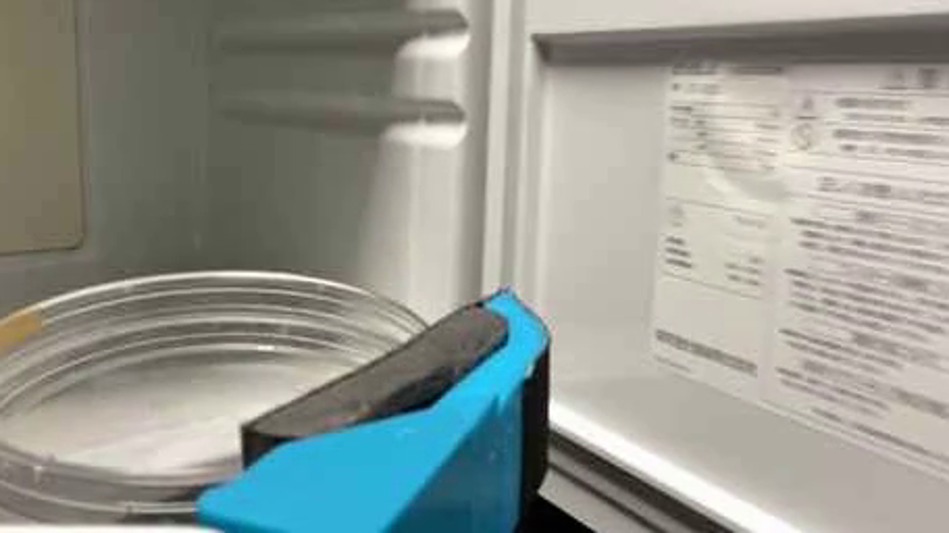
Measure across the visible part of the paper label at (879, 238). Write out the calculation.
True size ≈ 12.3 cm
Edge pixels: (866, 444), (890, 68)
Size in the image = √((890 - 866)² + (444 - 68)²) = 377 px
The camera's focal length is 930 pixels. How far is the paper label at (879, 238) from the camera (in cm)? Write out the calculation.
Distance = focal length · true size / size in the image = 930 · 12.3 / 377 = 30.3 cm
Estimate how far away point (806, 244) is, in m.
0.33
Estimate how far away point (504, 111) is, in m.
0.47
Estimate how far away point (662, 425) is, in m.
0.40
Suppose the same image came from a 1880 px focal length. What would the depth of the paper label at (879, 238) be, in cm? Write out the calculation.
Distance = focal length · true size / size in the image = 1880 · 12.3 / 377 = 61.3 cm
